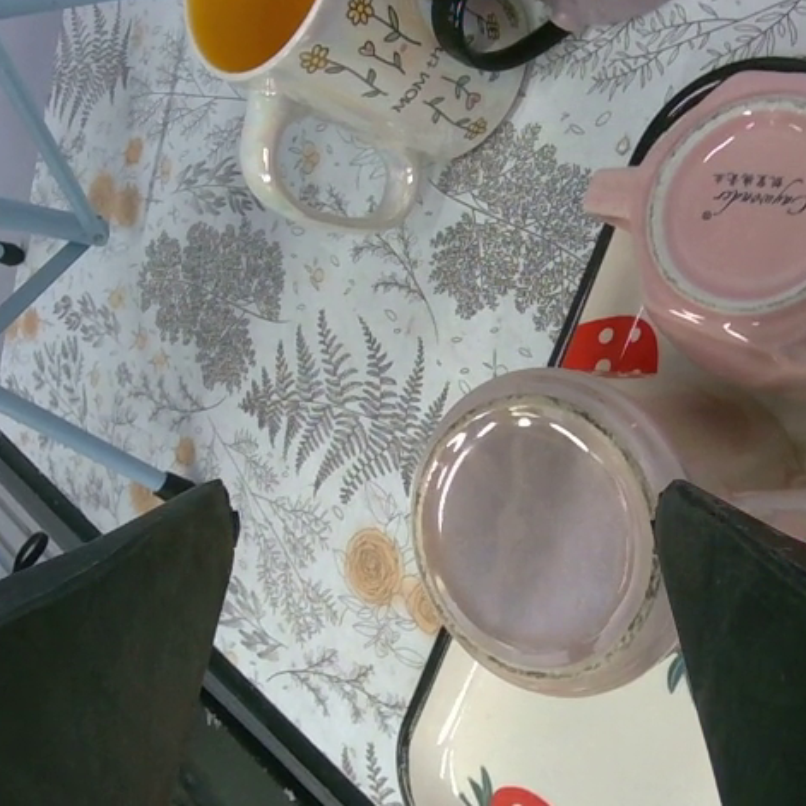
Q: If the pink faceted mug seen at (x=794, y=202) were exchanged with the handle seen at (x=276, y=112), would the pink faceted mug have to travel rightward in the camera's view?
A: no
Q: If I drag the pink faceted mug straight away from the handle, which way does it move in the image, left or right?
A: right
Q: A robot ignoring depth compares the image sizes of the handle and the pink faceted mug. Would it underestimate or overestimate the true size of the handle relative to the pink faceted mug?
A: underestimate
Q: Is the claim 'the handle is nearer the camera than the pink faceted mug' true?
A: no
